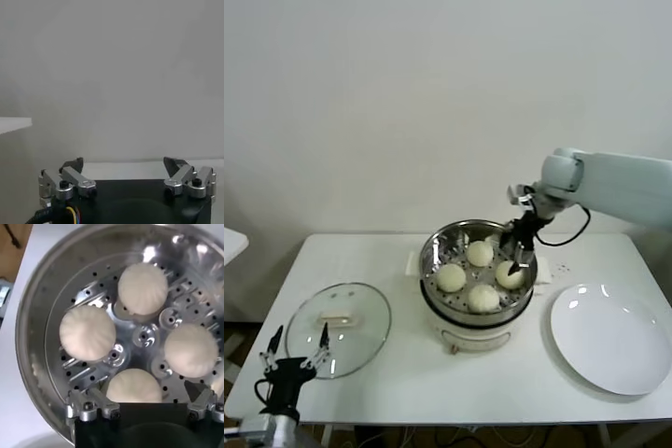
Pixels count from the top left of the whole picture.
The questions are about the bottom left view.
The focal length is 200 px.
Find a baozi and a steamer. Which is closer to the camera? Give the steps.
Baozi: at (142, 288), depth ≈ 28.1 cm
Steamer: at (31, 315), depth ≈ 23.9 cm
Depths: 23.9 < 28.1
Answer: steamer
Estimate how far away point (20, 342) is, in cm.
21.8
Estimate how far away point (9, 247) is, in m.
1.250
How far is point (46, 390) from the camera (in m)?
0.241
